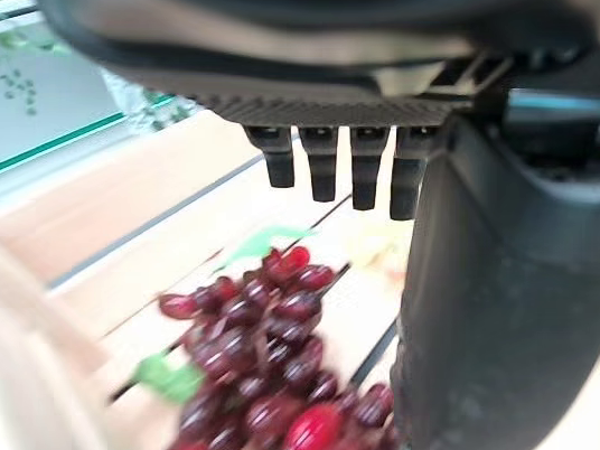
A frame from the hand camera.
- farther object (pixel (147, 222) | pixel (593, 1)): pixel (147, 222)
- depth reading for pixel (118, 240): 11.0 in
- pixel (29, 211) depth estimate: 9.5 in
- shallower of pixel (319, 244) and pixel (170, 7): pixel (170, 7)
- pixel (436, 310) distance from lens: 2.4 in
